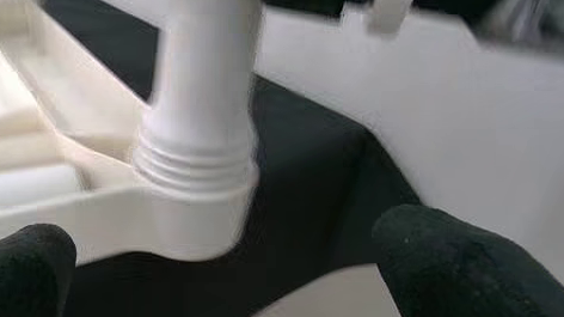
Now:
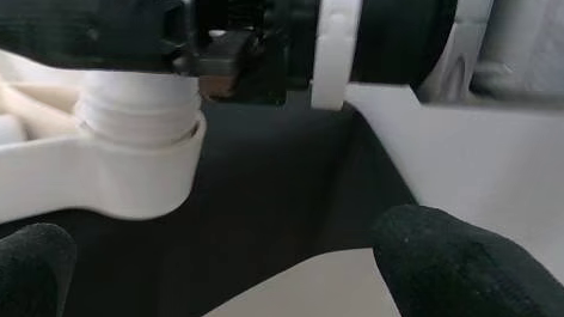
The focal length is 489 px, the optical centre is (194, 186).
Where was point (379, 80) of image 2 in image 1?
moved
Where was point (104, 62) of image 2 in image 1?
moved
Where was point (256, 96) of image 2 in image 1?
moved
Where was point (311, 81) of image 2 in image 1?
moved
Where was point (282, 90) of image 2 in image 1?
moved
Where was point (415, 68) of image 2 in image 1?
moved
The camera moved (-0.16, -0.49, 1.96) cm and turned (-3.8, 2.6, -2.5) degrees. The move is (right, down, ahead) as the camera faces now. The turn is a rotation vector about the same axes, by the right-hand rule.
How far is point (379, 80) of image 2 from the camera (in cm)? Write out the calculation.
Same point in image 1: it moved, so can't triangulate
Estimated depth ≈ 12.9 cm
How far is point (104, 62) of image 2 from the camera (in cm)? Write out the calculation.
Same point in image 1: it moved, so can't triangulate
Estimated depth ≈ 13.0 cm
